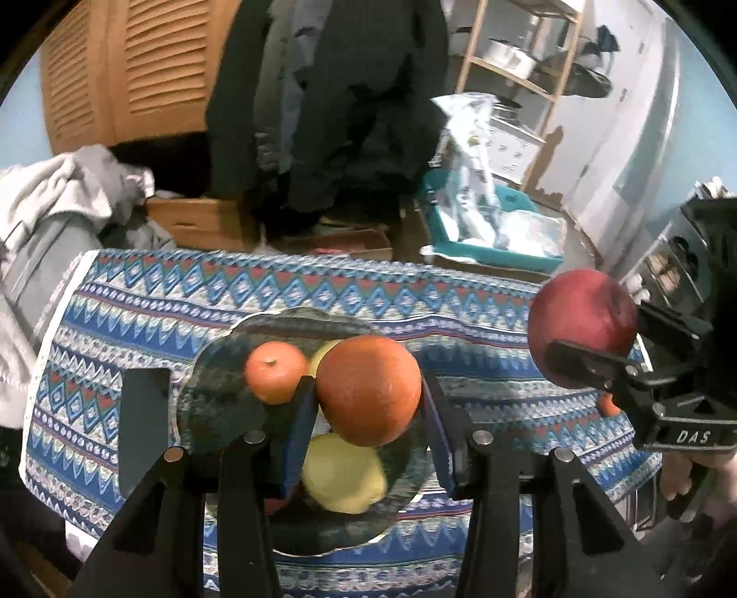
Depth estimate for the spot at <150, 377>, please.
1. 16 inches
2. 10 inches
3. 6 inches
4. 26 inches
2. 10 inches
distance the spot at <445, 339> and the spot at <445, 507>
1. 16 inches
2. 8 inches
2. 8 inches
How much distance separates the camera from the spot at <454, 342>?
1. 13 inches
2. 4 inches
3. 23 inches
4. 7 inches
1. 13 inches
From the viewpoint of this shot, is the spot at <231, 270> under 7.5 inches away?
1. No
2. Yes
1. No
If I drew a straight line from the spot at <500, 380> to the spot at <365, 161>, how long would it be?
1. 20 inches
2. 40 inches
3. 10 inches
1. 20 inches
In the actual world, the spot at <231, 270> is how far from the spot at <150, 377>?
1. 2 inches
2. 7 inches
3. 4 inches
2. 7 inches
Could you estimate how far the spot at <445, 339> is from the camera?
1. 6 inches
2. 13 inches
2. 13 inches
